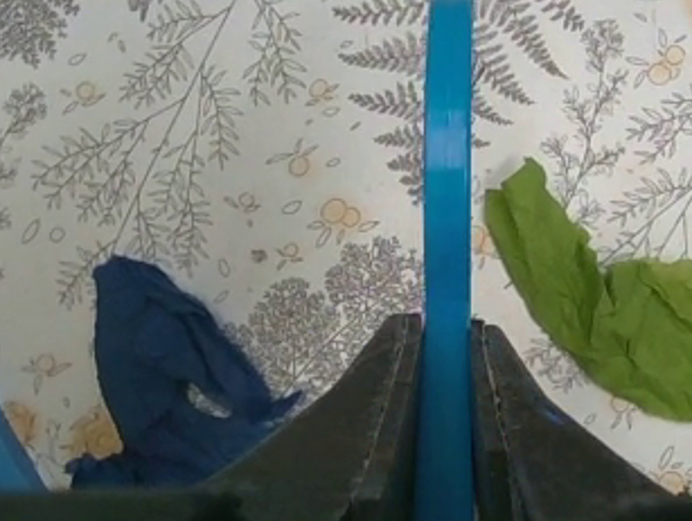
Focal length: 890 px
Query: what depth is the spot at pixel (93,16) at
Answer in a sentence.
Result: From the look of it, the spot at pixel (93,16) is 389 millimeters from the camera.
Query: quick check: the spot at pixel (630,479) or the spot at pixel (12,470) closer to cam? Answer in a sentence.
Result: Comparing the spot at pixel (630,479) and the spot at pixel (12,470), the smaller distance from the camera belongs to the spot at pixel (630,479).
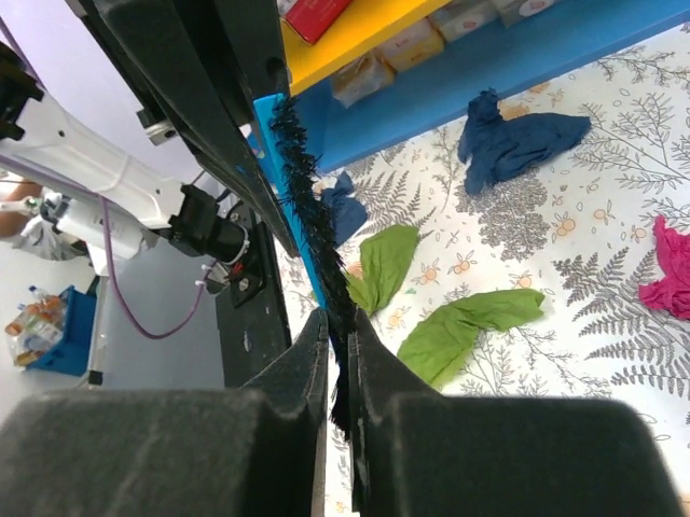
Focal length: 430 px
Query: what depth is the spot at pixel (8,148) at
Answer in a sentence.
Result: From the look of it, the spot at pixel (8,148) is 410 millimeters from the camera.
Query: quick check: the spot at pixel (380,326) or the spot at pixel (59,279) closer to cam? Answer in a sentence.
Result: Comparing the spot at pixel (380,326) and the spot at pixel (59,279), the smaller distance from the camera belongs to the spot at pixel (380,326).
